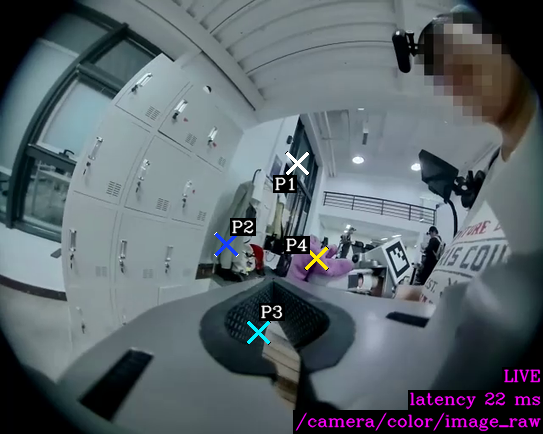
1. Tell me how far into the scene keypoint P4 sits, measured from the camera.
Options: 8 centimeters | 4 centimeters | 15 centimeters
15 centimeters
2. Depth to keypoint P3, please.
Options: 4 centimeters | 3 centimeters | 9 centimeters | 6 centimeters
6 centimeters
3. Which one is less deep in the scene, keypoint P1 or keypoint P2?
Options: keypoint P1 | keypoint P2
keypoint P2
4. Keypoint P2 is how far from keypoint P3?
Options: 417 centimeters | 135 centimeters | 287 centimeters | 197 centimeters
135 centimeters
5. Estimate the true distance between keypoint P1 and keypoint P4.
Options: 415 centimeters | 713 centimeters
415 centimeters
